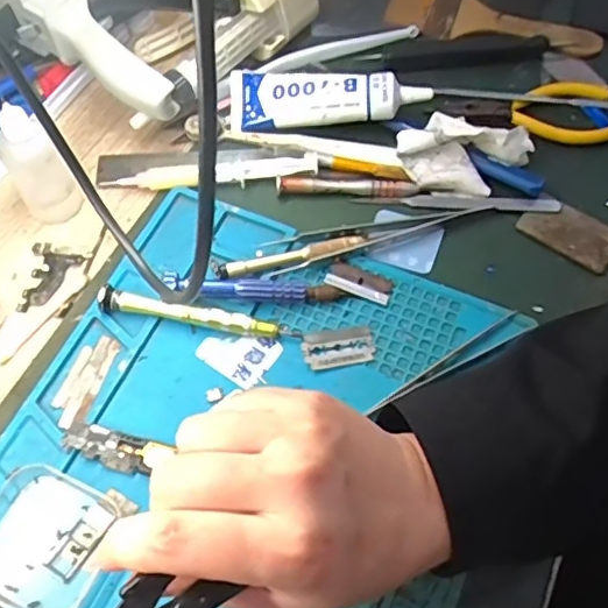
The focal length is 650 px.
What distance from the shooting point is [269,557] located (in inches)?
8.40

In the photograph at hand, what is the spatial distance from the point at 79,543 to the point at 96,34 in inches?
12.28

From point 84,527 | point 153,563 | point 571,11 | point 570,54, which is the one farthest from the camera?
point 571,11

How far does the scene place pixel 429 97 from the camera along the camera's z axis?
0.447 metres

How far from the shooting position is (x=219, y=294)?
0.378m

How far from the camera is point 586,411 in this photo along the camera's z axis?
28.2 cm

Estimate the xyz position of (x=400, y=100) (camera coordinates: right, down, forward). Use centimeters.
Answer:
(6.5, -13.7, 44.5)

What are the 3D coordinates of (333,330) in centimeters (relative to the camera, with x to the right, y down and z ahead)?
(1.8, 1.6, 38.3)

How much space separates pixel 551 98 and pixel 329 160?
165 mm

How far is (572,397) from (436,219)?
17.1cm

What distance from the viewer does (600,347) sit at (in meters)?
0.302

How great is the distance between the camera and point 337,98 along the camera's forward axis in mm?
442

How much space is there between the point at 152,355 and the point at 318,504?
18.2cm

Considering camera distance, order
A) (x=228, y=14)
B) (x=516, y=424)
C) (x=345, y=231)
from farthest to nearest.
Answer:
(x=228, y=14) > (x=345, y=231) > (x=516, y=424)

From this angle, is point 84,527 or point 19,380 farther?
point 19,380

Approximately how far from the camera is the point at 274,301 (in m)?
0.387

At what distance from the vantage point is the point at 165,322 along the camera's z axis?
0.382 meters

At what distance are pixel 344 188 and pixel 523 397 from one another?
19.6 centimetres

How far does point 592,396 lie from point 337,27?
1.155 ft

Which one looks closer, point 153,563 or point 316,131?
point 153,563

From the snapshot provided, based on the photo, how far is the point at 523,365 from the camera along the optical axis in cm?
30.0

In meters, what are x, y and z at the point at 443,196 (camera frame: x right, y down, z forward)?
(0.093, -0.072, 0.435)

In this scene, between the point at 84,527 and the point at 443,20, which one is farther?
the point at 443,20
